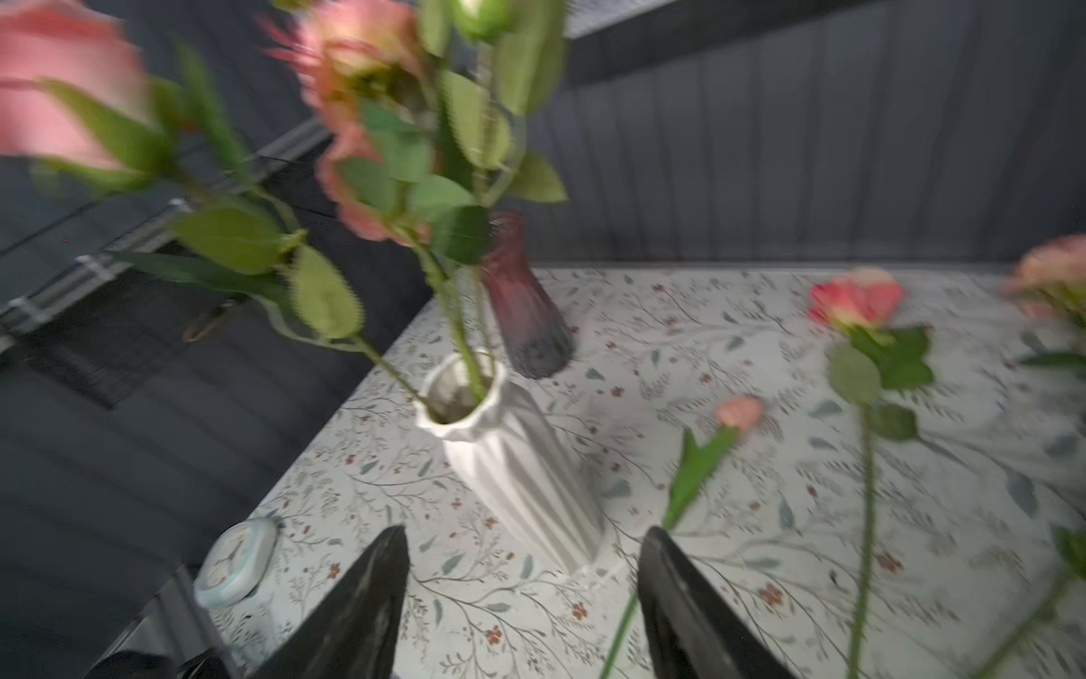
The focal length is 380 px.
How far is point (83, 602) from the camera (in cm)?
53.3
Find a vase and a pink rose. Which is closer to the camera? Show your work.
Vase: at (511, 460), depth ≈ 26.5 cm
Pink rose: at (857, 298), depth ≈ 40.1 cm
Depths: 26.5 < 40.1
Answer: vase
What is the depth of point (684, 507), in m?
0.381
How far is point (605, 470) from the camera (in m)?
0.440
